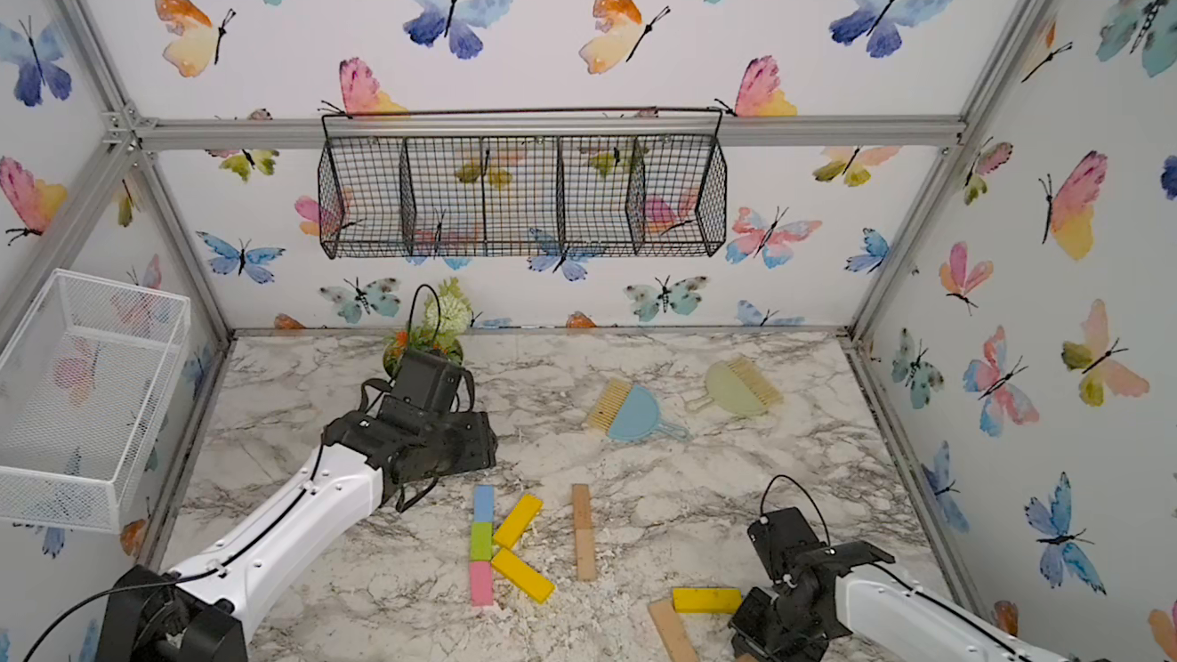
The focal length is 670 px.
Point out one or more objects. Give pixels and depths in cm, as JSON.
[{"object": "pink block", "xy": [480, 576], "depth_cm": 93.1}, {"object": "wooden block", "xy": [679, 647], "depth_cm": 86.7}]
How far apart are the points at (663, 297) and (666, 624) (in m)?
0.591
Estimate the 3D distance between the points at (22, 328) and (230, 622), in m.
0.460
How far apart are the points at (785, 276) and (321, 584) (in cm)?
90.7
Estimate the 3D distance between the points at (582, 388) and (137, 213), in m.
0.752
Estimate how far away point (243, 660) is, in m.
0.449
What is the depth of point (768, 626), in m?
0.760
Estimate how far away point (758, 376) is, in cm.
117.1
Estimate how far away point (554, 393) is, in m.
1.145
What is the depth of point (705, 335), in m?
1.238
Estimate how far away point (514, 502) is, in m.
1.007
